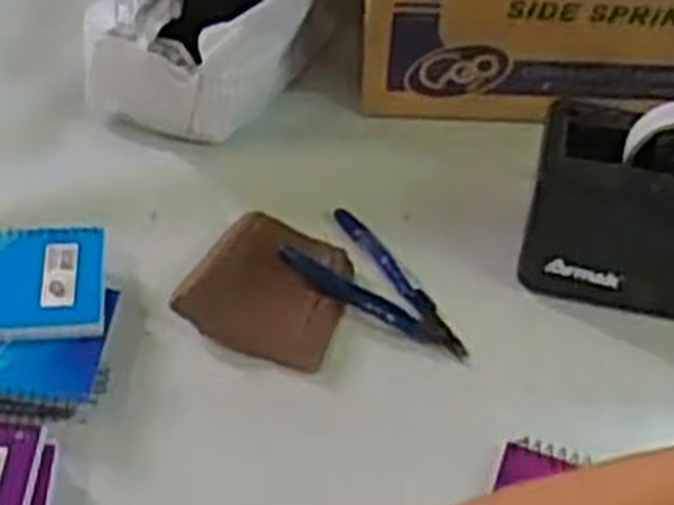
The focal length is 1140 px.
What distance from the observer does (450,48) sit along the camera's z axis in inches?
30.13

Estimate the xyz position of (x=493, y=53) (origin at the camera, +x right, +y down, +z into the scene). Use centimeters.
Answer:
(10.5, -13.4, 76.9)

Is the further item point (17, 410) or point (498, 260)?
point (498, 260)

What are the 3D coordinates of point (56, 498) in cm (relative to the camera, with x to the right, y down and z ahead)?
(-13.9, 12.2, 56.7)

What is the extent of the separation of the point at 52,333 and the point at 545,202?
0.925 ft

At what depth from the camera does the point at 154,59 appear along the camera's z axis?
2.355ft

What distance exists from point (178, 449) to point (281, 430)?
5.5 centimetres

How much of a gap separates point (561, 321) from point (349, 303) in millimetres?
123

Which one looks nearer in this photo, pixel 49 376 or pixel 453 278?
pixel 49 376

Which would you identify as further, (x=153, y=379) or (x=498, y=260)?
(x=498, y=260)

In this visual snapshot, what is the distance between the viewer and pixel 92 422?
0.622 meters

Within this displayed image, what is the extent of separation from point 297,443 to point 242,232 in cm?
14.2

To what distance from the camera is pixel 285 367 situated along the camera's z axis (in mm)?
643

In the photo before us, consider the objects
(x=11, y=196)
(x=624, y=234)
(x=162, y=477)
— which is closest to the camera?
(x=162, y=477)

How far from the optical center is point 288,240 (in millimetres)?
694

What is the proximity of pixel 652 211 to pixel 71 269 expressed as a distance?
329 mm

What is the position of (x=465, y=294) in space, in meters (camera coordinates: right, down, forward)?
(0.075, 0.025, 0.691)

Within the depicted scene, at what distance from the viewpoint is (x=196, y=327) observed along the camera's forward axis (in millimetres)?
644

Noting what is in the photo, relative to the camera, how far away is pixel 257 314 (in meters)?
0.654

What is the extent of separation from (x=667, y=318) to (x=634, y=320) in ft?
0.061

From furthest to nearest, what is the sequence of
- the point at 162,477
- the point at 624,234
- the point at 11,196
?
1. the point at 11,196
2. the point at 624,234
3. the point at 162,477

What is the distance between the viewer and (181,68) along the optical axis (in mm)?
717

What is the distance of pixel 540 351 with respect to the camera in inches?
26.03
